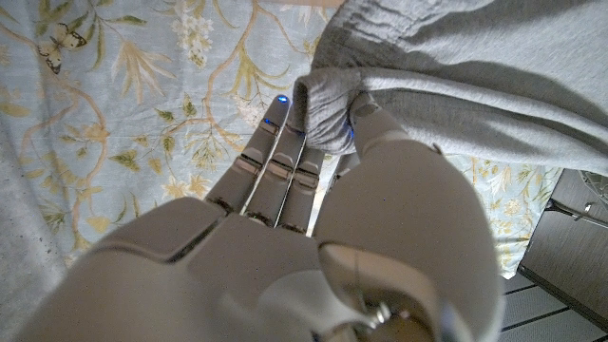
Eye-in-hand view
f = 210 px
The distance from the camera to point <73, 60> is 0.385 meters.
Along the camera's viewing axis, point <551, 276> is 1.637 meters out.
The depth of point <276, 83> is 0.470 meters.
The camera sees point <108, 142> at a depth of 0.438 meters.
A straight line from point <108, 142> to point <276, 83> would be 0.367 meters long.
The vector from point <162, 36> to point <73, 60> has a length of 0.161 meters.
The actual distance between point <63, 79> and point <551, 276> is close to 2.789 meters.
